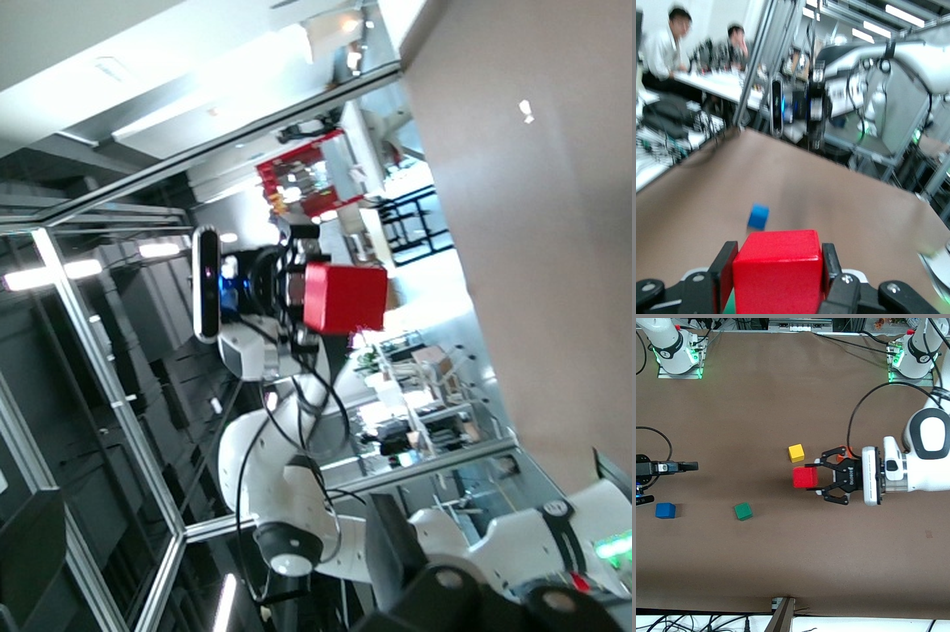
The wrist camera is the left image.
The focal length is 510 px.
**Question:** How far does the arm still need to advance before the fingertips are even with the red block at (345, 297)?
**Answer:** Ignoring sideways offset, the red block at (345, 297) is ahead of the fingertips along the approach axis by 0.205 metres.

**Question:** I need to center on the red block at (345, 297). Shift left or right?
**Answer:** To center on the red block at (345, 297), the arm must translate right.

